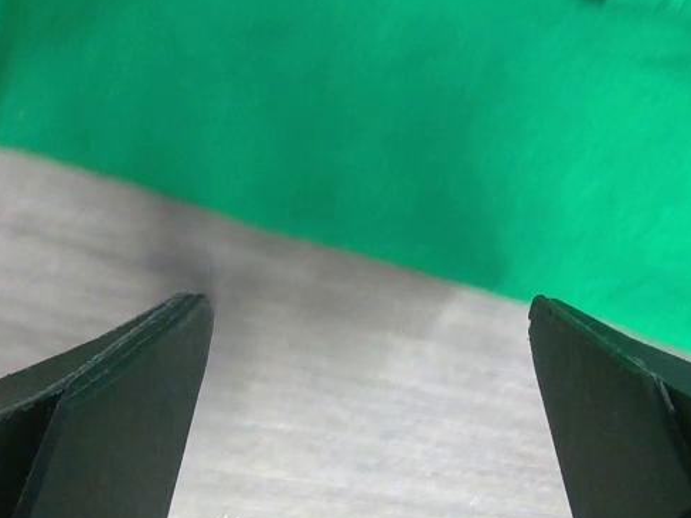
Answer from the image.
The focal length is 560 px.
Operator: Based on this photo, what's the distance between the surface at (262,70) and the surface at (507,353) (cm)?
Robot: 11.6
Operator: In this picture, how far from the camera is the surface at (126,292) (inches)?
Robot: 6.0
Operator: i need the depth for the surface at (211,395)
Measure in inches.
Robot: 6.5
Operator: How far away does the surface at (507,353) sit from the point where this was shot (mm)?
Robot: 181
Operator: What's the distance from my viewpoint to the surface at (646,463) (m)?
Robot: 0.085
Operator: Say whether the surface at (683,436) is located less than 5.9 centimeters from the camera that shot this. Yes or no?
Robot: No.
